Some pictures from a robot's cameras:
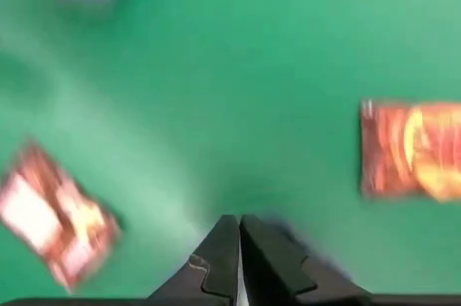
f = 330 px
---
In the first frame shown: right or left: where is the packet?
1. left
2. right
1. left

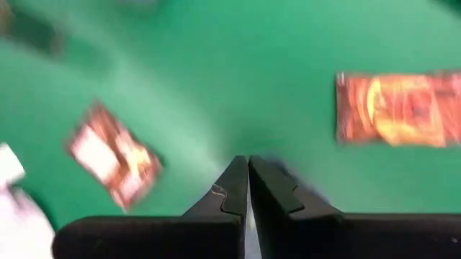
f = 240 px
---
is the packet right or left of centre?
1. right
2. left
2. left

